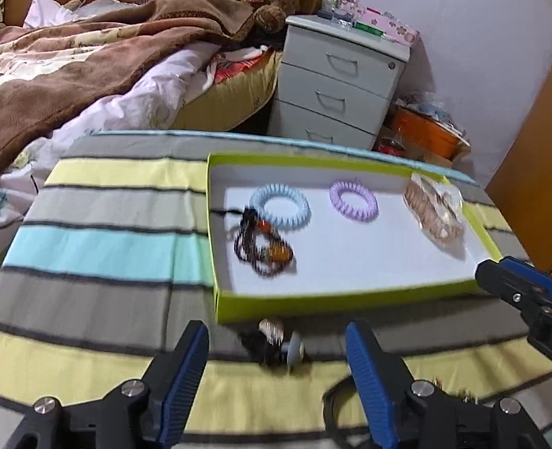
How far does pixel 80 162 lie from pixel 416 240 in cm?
36.0

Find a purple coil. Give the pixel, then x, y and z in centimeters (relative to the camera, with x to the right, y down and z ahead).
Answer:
(353, 197), at (8.1, -2.9, 32.1)

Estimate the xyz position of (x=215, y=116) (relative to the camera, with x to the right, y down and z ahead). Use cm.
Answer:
(-16.7, -30.2, 82.9)

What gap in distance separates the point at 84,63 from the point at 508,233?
1.01 meters

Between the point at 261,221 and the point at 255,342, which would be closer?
the point at 255,342

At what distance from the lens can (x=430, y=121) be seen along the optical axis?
1106 mm

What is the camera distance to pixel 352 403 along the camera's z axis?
0.17 metres

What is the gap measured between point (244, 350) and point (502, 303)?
0.27 meters

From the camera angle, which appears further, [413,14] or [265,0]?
[413,14]

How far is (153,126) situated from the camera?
553 millimetres

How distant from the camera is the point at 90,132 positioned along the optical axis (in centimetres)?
43.5

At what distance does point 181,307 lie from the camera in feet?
0.65

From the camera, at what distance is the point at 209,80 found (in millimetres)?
782

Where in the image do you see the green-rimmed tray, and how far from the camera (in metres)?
(332, 298), 0.194 metres

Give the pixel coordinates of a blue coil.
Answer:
(282, 204)

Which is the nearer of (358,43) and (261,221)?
(261,221)

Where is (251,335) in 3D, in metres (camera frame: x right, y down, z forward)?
(-0.015, 0.067, 0.182)

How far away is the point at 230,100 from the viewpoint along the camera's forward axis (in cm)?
86.0

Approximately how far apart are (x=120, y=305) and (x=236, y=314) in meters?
0.08

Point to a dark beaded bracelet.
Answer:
(263,247)

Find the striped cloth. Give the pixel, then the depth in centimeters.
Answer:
(102, 252), 21.6 centimeters

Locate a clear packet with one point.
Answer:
(434, 214)

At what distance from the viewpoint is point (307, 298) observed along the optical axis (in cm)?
18.9
